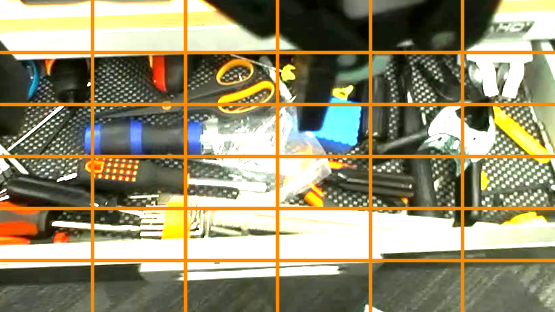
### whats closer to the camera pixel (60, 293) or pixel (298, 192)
Pixel (298, 192).

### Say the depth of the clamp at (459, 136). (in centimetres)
48.2 cm.

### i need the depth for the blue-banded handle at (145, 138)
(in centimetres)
47.2 cm.

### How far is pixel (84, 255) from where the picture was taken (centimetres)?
41.8 cm.

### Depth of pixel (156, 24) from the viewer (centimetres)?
45.5 cm.

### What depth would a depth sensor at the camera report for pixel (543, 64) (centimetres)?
53.1 cm.

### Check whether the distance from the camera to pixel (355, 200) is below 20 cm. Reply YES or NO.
NO.

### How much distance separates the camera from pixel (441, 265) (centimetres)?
46.1 cm.

